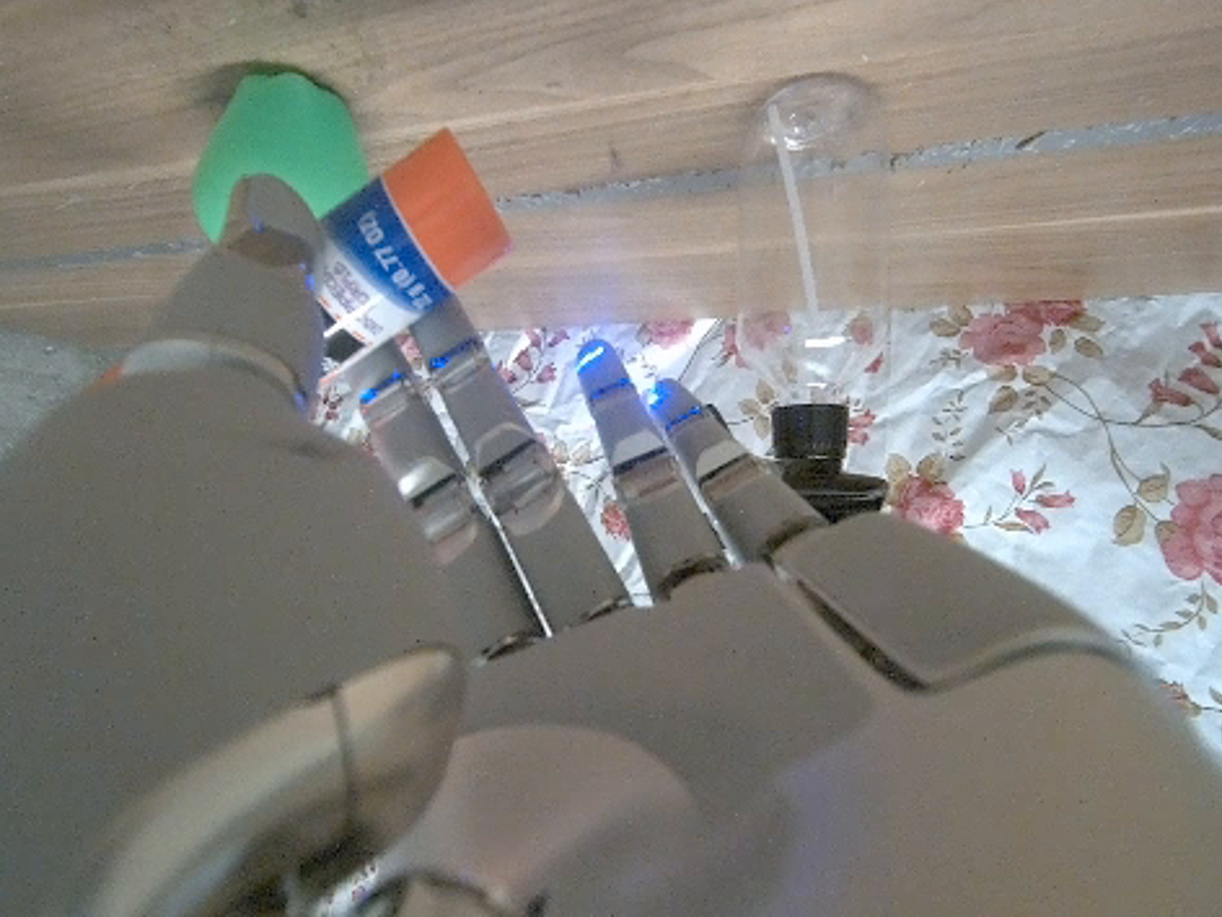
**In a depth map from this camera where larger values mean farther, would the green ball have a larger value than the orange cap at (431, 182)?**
Yes.

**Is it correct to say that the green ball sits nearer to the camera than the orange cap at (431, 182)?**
No.

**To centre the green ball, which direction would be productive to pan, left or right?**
Left.

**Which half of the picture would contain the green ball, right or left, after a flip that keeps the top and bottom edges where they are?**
Right.

